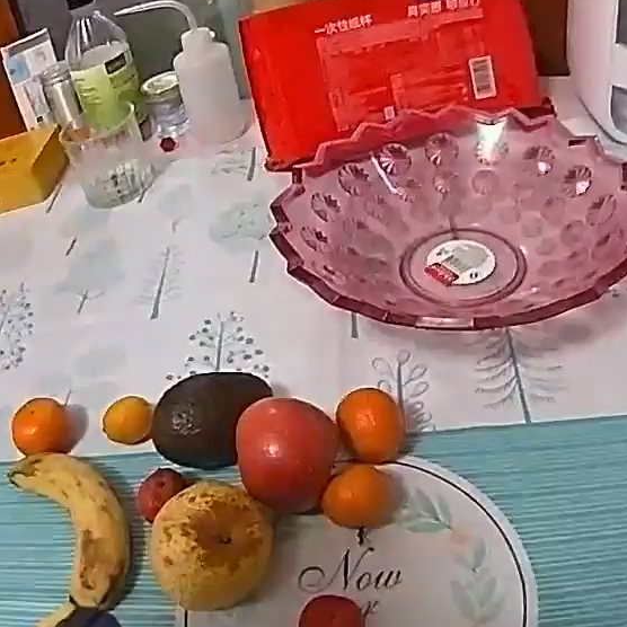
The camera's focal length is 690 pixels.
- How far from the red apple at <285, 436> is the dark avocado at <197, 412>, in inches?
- It's about 3 in.
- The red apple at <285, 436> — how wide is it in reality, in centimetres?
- Just about 5 cm.
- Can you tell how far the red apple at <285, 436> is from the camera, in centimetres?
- I'd say 37 cm.
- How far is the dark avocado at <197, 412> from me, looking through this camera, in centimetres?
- It's about 40 cm away.
